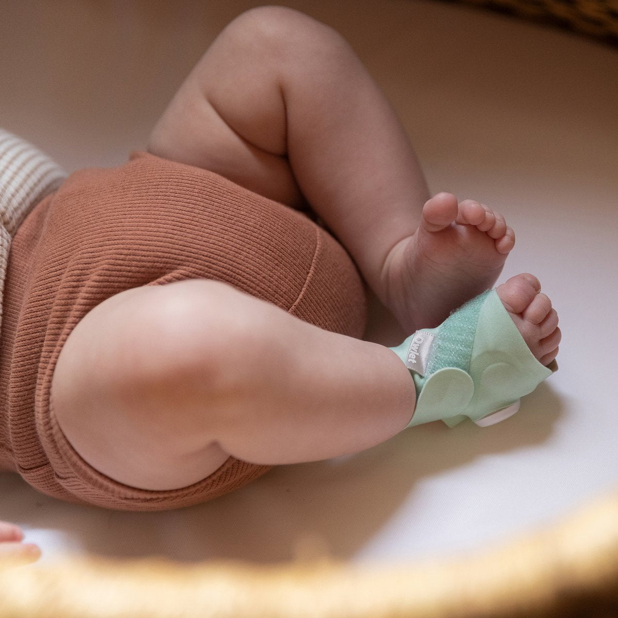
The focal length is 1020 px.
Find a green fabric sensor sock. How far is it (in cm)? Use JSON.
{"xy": [470, 365], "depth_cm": 50.3}
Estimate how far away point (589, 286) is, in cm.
56.8
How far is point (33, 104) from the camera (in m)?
0.710
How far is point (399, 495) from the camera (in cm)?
49.6
